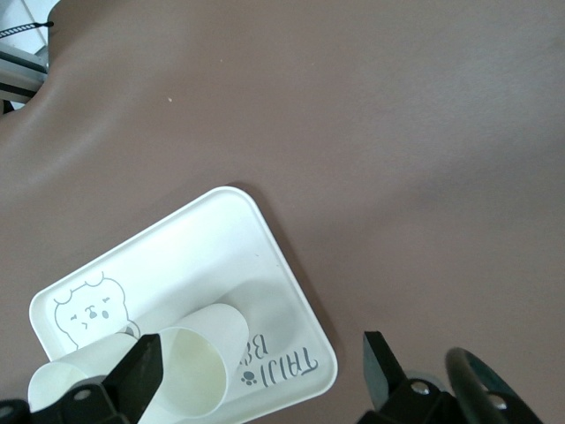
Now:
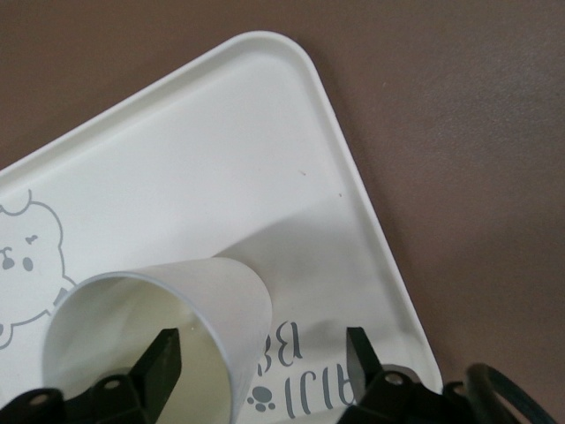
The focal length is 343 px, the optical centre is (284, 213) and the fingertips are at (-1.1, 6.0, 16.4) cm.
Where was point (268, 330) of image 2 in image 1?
[247, 340]
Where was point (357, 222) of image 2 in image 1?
[287, 279]
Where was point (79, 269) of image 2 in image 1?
[137, 315]
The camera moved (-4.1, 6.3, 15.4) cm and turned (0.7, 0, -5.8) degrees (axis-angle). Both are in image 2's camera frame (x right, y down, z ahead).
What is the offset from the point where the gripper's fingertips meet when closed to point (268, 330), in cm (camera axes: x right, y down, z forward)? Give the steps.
Same point in image 1: (247, 340)
Lens distortion: small
With the camera's turn undone = (247, 340) rotated by (-0.7, 0, 5.8) degrees = (234, 340)
Parallax in x = 234 - 268 = -34 px
Pixels from centre = 234 - 284 = -50 px
Depth = (focal length · move right - pixels from centre · move ahead) / parallax = (343 · (-4.1) - (-50) · 15.4) / (-34) = (-1406.3 - (-770)) / (-34) = -636.3 / (-34) = 18.7 cm
Right of the camera = (x - centre x) · depth / focal length = (268 - 284) · 18.7 / 343 = -0.9 cm
Down from the camera = (y - centre y) · depth / focal length = (330 - 213) · 18.7 / 343 = 6.4 cm
From the fingertips = (right, down, depth) - fingertips = (-0.9, 6.4, 18.7) - (-1.1, 6.0, 16.4) = (0.2, 0.4, 2.3) cm
Between the fingers? no
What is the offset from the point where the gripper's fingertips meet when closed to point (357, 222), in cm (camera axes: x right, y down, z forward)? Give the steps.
Same point in image 1: (287, 279)
Lens distortion: small
With the camera's turn undone = (287, 279) rotated by (-0.7, 0, 5.8) degrees = (280, 283)
Parallax in x = 280 - 357 = -77 px
Pixels from centre = 280 - 284 = -4 px
Depth = (focal length · move right - pixels from centre · move ahead) / parallax = (343 · (-4.1) - (-4) · 15.4) / (-77) = (-1406.3 - (-61.6)) / (-77) = -1344.7 / (-77) = 17.5 cm
Right of the camera = (x - centre x) · depth / focal length = (357 - 284) · 17.5 / 343 = 3.7 cm
Down from the camera = (y - centre y) · depth / focal length = (222 - 213) · 17.5 / 343 = 0.5 cm
From the fingertips = (right, down, depth) - fingertips = (3.7, 0.5, 17.5) - (-1.1, 6.0, 16.4) = (4.8, -5.5, 1.1) cm
Between the fingers? no
